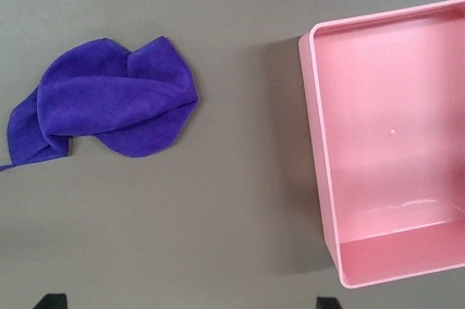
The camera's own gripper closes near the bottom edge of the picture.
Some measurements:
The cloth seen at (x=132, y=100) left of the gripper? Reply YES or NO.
YES.
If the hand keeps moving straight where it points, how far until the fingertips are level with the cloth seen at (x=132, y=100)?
369 millimeters forward.
